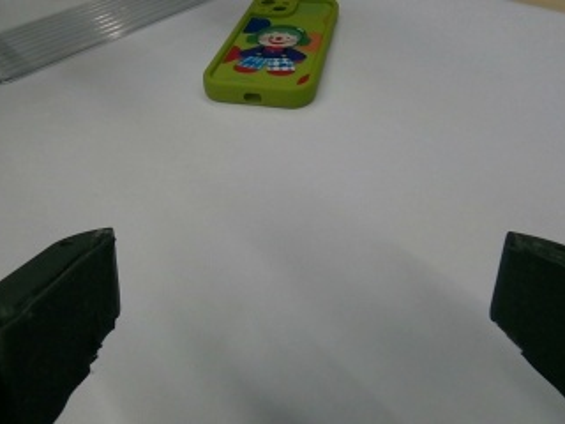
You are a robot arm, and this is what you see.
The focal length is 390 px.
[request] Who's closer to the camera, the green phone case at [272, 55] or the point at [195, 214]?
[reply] The closer one is the point at [195, 214].
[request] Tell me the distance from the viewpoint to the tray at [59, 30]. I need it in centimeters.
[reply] Approximately 33.7 centimeters.
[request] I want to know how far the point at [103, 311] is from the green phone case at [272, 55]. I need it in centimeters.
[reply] About 23.9 centimeters.
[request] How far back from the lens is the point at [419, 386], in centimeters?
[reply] I'd estimate 13.6 centimeters.
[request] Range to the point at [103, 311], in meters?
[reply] It's 0.073 meters away.
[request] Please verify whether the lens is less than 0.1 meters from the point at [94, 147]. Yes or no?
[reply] No.
